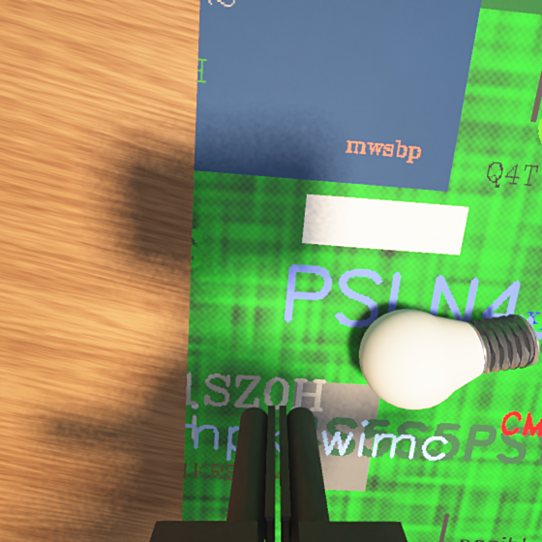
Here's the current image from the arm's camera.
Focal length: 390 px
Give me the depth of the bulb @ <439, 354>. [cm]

The distance from the camera to the bulb @ <439, 354> is 10.9 cm.

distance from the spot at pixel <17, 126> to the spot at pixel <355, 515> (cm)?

A straight line from the spot at pixel <17, 126> to the spot at pixel <355, 515> would be 18.2 cm long.

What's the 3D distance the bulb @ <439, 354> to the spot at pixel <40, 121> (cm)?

A string stretched from the bulb @ <439, 354> to the spot at pixel <40, 121> would measure 13.5 cm.

